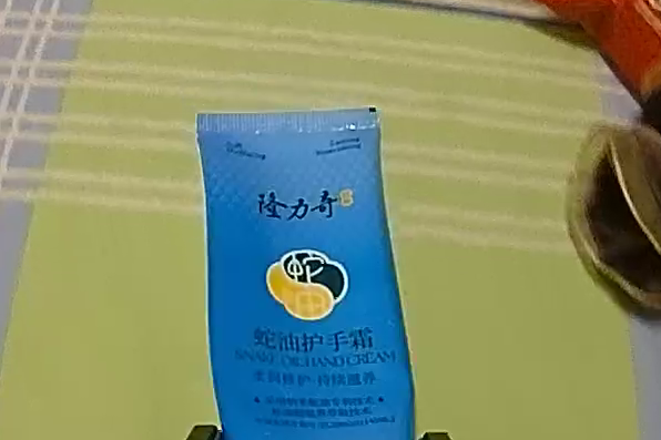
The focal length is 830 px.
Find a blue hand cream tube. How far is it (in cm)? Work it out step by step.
Position in the image: (312, 375)
Edge pixels: (217, 399), (411, 386)
Size in pixels = sqrt((411 - 217)^2 + (399 - 386)^2) = 194 px
Actual size ≈ 3.5 cm
Distance = focal length * actual size / size in pixels = 830 * 3.5 / 194 = 15.0 cm
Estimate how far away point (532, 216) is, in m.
0.203
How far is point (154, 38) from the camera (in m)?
0.217
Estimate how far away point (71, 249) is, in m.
0.190
